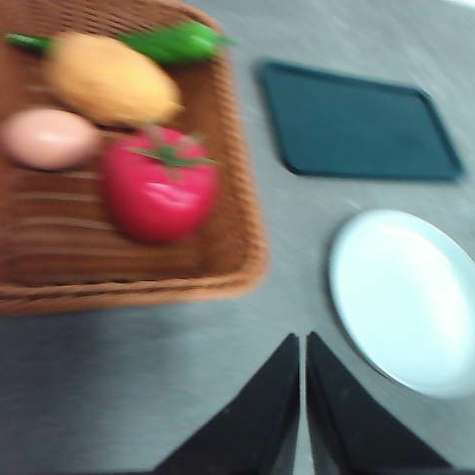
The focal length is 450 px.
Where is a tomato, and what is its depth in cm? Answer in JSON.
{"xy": [160, 175], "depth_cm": 29.7}
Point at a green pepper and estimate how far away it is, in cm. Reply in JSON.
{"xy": [187, 42], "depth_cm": 38.7}
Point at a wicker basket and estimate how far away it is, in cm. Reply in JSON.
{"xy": [54, 256], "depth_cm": 31.4}
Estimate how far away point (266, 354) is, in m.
0.355
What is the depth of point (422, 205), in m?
0.532
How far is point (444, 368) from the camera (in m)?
0.419
